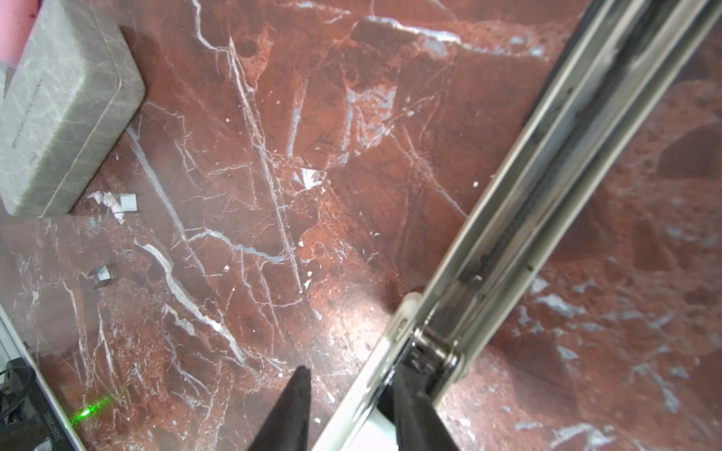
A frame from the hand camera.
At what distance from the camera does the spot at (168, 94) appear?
~16.9 cm
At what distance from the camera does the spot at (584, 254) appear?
~9.8 cm
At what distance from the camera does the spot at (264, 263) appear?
~15.0 cm
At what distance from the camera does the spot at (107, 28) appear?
~17.1 cm
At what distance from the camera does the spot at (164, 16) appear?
~16.6 cm
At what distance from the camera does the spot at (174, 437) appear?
~19.2 cm
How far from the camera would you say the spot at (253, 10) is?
~14.1 cm
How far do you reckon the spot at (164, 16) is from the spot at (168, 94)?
~4.6 cm
